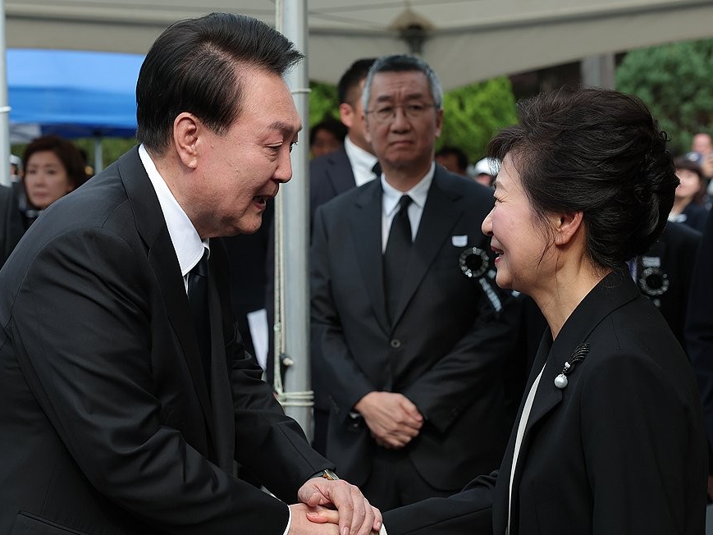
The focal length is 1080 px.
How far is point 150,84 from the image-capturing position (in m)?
2.47

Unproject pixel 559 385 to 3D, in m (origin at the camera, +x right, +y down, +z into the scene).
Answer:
(0.42, 0.24, 2.23)

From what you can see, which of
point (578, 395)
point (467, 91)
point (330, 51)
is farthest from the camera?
point (467, 91)

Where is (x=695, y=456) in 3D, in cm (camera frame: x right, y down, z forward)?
(66, 37, 210)

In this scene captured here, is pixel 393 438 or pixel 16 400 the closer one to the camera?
pixel 16 400

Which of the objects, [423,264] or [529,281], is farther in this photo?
[423,264]

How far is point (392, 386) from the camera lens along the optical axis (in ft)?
13.7

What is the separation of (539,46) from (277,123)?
4.45 m

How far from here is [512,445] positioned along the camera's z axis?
7.93ft

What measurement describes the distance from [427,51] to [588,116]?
4.82 m

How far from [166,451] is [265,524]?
1.04ft

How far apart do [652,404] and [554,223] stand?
490mm

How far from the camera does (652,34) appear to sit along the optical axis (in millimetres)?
6034

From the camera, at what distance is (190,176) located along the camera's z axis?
2501mm

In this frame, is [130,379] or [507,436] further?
[507,436]

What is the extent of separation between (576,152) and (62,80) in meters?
9.67

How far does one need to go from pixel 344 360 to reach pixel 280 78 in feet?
6.19

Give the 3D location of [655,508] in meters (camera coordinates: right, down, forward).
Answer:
(0.56, 0.45, 2.03)

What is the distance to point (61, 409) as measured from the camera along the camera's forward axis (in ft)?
7.34

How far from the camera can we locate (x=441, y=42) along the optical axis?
6.95m

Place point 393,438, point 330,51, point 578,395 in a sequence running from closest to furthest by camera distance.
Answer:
point 578,395 < point 393,438 < point 330,51

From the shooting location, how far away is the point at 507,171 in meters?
2.49

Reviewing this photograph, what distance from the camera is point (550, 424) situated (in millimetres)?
2244
